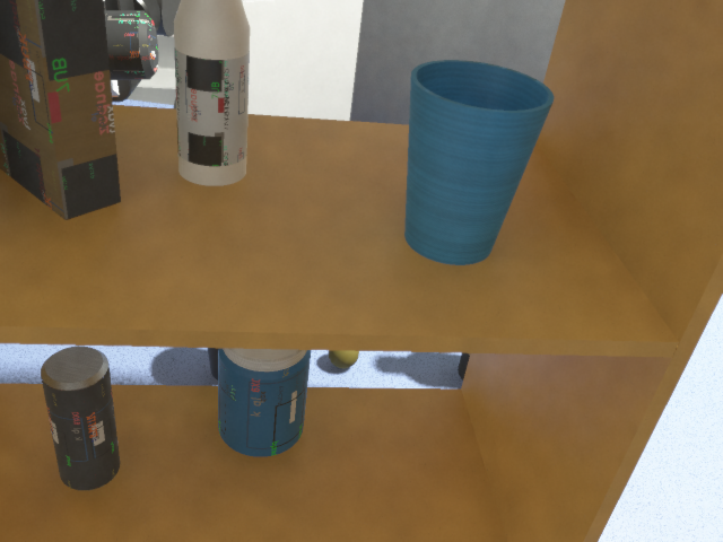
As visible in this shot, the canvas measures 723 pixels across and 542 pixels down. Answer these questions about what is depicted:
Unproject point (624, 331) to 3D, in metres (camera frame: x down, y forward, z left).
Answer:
(0.035, 0.404, -0.150)

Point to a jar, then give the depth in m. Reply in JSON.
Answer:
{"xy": [262, 399], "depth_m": 0.646}

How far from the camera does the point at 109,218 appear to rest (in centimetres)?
43.9

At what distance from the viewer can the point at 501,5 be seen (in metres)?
2.731

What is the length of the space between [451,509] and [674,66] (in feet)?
1.457

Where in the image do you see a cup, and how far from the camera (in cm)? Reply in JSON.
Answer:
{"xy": [467, 154], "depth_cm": 38.9}

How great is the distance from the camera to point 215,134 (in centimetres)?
46.7

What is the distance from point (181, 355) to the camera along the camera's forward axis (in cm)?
82.2

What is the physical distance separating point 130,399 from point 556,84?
521 millimetres

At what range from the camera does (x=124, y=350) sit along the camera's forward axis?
81.7 cm

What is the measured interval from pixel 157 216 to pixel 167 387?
36.1 centimetres

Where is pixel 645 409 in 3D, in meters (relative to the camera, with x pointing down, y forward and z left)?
(0.085, 0.433, -0.174)

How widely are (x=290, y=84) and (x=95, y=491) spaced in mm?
1793

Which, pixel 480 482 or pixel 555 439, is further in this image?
pixel 480 482

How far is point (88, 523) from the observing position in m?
0.617

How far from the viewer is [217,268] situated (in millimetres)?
409

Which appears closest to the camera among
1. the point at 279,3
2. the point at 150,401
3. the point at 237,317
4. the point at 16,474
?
the point at 237,317

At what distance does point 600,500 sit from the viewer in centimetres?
48.4

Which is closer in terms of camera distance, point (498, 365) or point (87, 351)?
point (87, 351)

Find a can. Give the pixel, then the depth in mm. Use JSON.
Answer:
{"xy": [81, 417], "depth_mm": 588}
